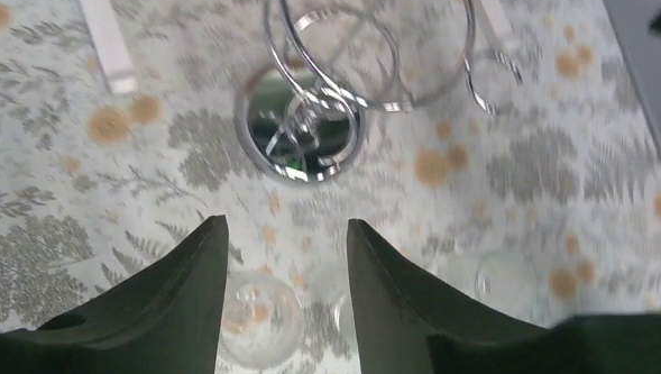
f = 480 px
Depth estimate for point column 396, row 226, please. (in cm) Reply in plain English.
Approximately 56.0 cm.
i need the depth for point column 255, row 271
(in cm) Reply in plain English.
I'd say 49.7 cm.
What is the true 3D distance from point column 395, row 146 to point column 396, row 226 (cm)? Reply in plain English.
That's roughly 9.5 cm.
